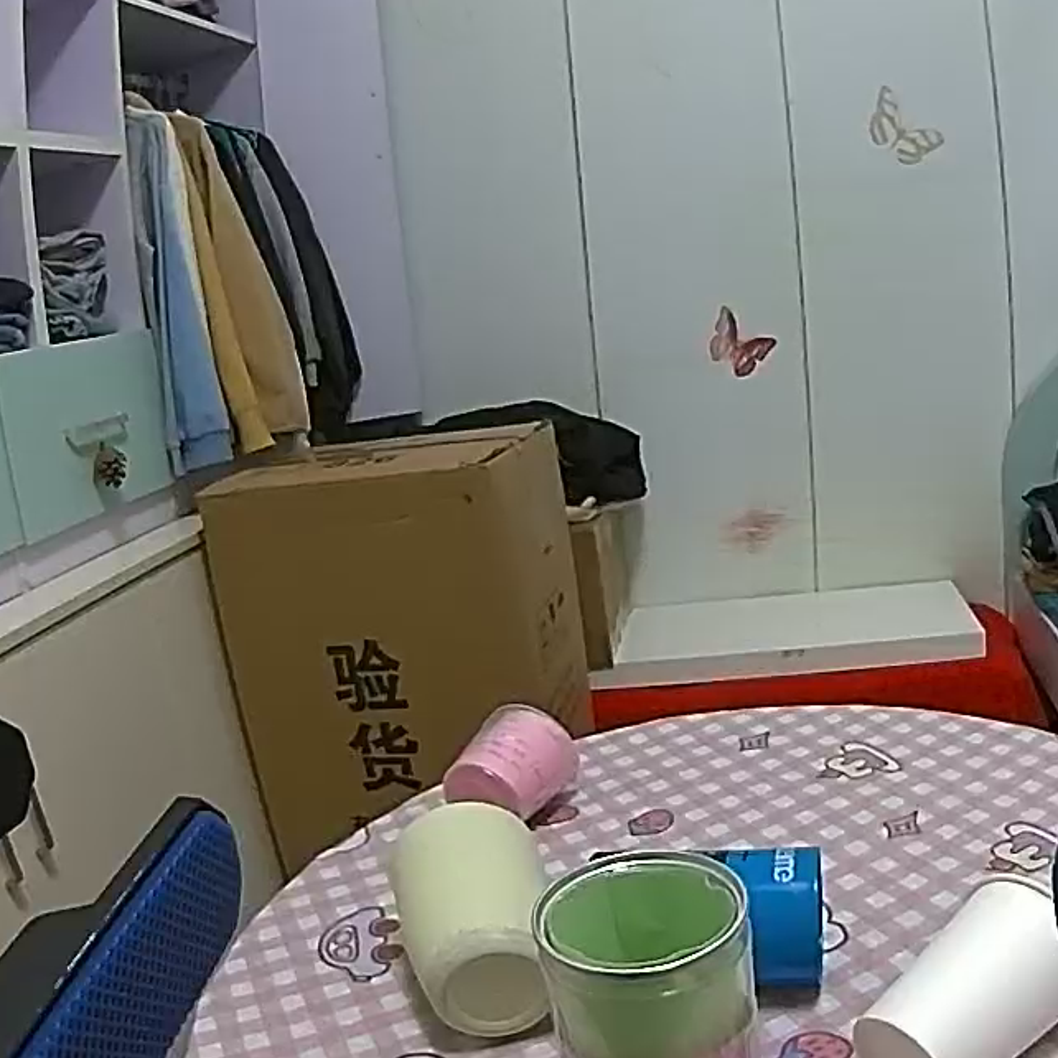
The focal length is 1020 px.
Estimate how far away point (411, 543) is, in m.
1.27
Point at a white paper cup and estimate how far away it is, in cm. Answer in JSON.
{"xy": [991, 981], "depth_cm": 34.6}
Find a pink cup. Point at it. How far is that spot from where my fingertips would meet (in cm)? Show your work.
Where the fingertips would meet: pixel (646, 805), depth ≈ 12.9 cm
Pink cup: pixel (516, 765), depth ≈ 61.0 cm
Forward = object depth - fingertip depth = 61.0 - 12.9 = 48.1 cm
Right of the fingertips ≈ -7.5 cm
Down from the fingertips ≈ 11.1 cm
Total distance = √(forward² + right² + down²) = √(48.1² + (-7.5)² + 11.1²) = 49.9 cm
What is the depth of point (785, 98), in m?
1.77
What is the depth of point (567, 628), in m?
1.50
